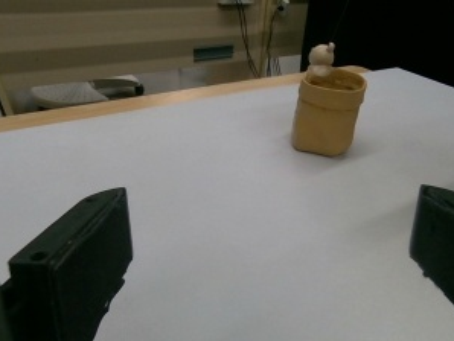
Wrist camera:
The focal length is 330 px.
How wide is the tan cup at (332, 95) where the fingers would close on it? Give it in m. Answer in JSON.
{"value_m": 0.061}
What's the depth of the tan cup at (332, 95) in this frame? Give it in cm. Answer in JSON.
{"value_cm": 31.5}
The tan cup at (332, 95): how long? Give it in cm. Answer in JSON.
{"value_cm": 9.8}
